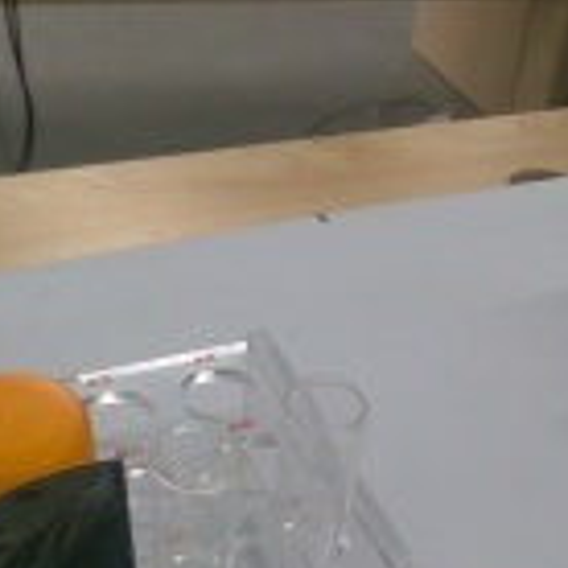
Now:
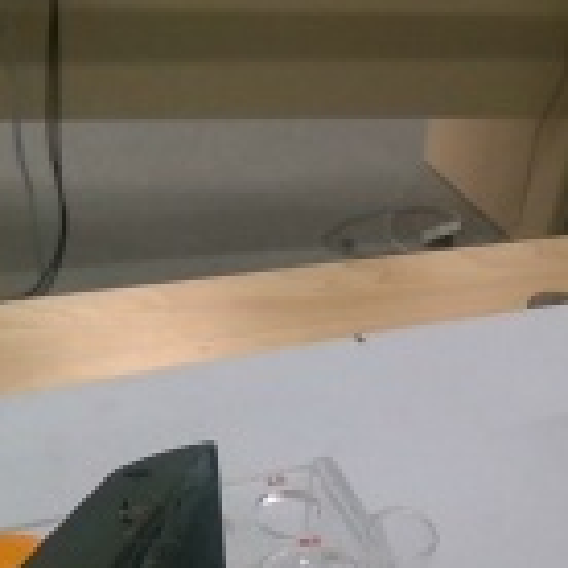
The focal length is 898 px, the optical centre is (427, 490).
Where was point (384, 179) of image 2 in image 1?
[370, 68]
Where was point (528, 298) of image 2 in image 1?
[509, 175]
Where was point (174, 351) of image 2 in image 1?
[123, 236]
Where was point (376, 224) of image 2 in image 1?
[362, 117]
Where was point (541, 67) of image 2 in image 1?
out of view
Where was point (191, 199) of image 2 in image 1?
[167, 93]
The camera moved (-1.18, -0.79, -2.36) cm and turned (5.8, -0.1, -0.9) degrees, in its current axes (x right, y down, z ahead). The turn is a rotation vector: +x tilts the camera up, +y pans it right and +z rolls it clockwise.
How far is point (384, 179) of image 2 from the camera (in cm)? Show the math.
In image 1: (370, 68)
Lens distortion: small
Without the rotation = (370, 68) rotated by (-5.8, 0.1, 0.9) degrees = (380, 174)
Disparity in y = 174 - 179 = -5 px, too small to triangulate
Depth by eye: about 219.4 cm
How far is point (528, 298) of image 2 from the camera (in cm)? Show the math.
In image 1: (509, 175)
Lens distortion: small
Without the rotation = (509, 175) rotated by (-5.8, 0.1, 0.9) degrees = (512, 275)
Disparity in y = 275 - 298 = -23 px
Pixels from centre = 275 - 490 = -215 px
Depth = (focal length * move down - pixels from centre * move ahead) / disparity = (898 * (-0.79) - (-215) * (-2.36)) / (-23) = (-709.42 - 507.4) / (-23) = -1216.82 / (-23) = 52.9 cm
